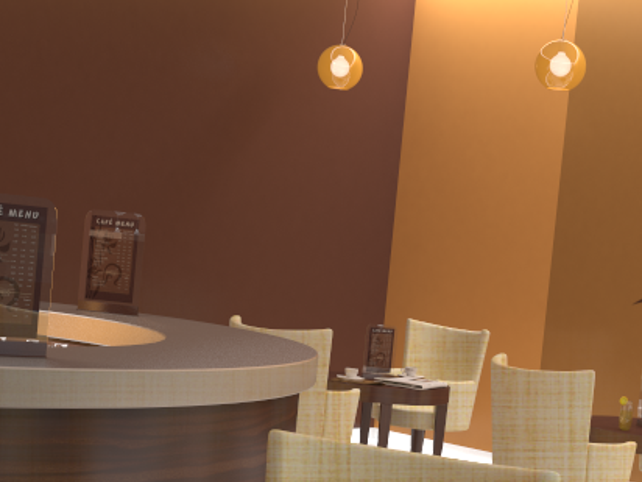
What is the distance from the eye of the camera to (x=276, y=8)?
378 inches

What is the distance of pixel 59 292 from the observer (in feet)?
27.1

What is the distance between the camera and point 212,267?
9.32 meters

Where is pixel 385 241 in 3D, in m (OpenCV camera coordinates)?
(0.49, 0.00, 10.57)

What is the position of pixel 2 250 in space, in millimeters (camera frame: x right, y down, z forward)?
(-806, 28, 3668)

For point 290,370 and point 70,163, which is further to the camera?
point 70,163

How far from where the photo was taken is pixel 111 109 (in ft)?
28.0

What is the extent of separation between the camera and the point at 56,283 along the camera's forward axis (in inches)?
325

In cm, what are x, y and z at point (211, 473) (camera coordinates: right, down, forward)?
(-31, 66, 394)

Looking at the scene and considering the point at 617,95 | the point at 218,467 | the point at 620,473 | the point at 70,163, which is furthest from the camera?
the point at 617,95

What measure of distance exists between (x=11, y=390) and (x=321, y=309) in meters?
6.74

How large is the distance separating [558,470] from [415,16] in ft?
16.9

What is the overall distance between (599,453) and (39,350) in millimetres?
3309

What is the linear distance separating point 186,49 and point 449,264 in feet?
8.36

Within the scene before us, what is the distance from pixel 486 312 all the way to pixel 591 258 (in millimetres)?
974

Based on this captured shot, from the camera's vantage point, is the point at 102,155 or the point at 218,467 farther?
the point at 102,155

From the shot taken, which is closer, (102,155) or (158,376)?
(158,376)

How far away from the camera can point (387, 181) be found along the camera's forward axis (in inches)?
415

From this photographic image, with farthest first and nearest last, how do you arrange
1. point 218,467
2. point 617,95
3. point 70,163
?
point 617,95, point 70,163, point 218,467

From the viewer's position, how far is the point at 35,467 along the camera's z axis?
3523 mm

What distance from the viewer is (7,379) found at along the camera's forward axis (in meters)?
3.42

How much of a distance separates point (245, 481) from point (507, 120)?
6210mm

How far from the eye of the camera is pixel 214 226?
931cm
